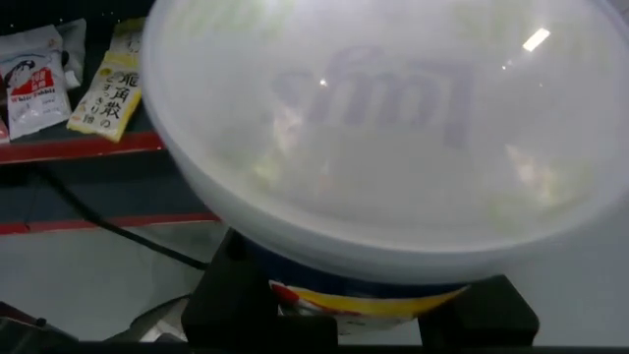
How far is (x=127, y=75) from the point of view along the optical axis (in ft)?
2.16

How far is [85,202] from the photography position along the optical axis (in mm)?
1055

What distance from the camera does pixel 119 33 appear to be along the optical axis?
0.71m

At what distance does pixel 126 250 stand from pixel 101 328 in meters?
0.23

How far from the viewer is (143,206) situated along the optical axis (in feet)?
3.36

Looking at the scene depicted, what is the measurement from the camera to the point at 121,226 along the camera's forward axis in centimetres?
105.5

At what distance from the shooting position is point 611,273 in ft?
3.13

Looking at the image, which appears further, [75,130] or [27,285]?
[27,285]

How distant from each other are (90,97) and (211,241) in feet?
1.78

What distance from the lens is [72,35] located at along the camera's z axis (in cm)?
70.6

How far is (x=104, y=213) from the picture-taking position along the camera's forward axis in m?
1.04

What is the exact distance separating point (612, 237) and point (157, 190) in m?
1.42

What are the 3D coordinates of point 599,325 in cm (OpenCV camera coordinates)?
(80.7, 41.6, 91.4)

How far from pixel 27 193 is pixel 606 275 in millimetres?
1853

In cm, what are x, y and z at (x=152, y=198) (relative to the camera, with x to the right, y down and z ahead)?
(-50.9, 6.4, 103.0)

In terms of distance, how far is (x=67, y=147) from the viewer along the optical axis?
2.168 ft

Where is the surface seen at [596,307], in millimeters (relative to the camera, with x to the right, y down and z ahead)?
(814, 370, 929)

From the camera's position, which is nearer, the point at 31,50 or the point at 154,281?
the point at 31,50

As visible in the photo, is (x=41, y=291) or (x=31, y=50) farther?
(x=41, y=291)

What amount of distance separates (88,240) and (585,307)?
1537mm

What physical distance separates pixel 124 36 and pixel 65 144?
262 millimetres
